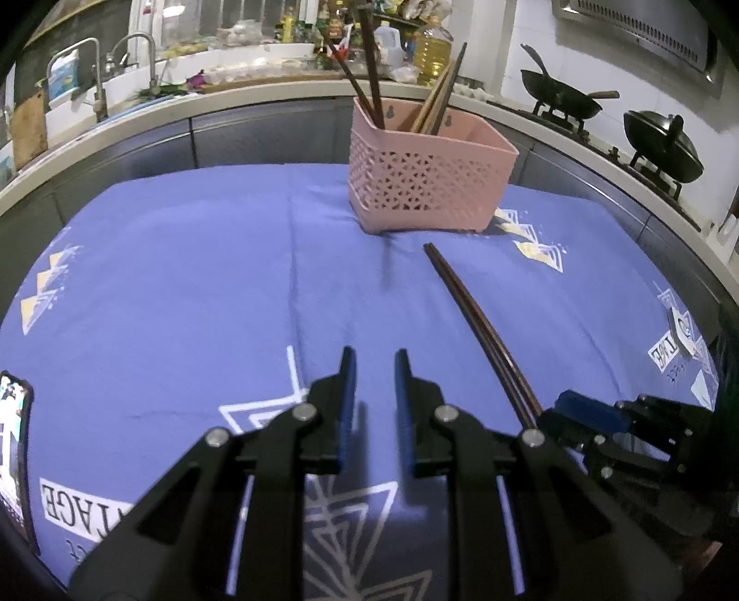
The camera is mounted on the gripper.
Assess if the basket at (430, 180) is at a larger distance from the camera than the chopsticks at (481, 324). Write 1 for yes and 0 for no.
=> 1
Tell me the distance from the camera to the blue printed cloth at (185, 278). (Unit: inches) No need to be exact.
=> approximately 8 inches
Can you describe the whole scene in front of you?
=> I'm looking at a table covered with a blue cloth printed with white triangles, in what looks like a kitchen. A pink basket holding some sticks stands toward the far side, and a pair of dark chopsticks lies on the cloth. Behind the table, a counter curves around with taps, bottles and pans on a stove.
How far back from the lens is pixel (315, 368), in inches? No need to be exact.
=> approximately 7 inches
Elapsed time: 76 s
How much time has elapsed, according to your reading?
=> 76 seconds
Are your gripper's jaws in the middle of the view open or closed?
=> Open
